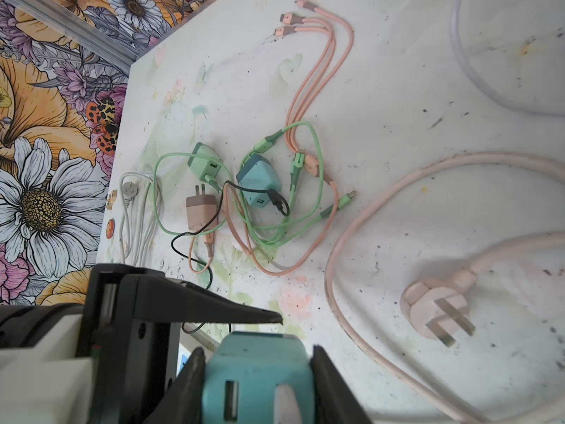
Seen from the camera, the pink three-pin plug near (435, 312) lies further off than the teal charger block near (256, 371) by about 8.3 cm.
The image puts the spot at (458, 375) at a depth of 17.2 cm.
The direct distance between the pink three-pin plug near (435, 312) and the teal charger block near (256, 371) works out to 13.7 cm.
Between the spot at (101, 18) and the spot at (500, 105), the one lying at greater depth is the spot at (101, 18).
